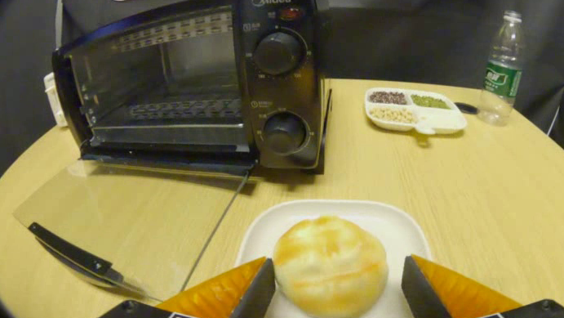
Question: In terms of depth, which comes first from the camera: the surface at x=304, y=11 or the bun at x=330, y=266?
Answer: The bun at x=330, y=266

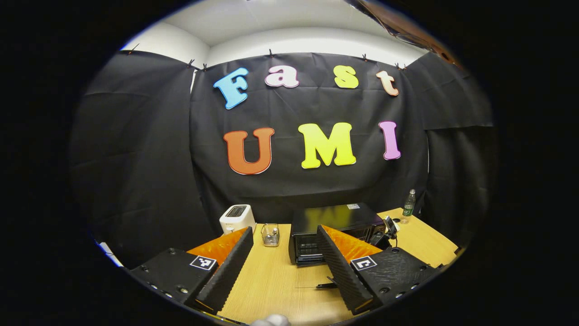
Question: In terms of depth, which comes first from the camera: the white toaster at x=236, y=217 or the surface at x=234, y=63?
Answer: The white toaster at x=236, y=217

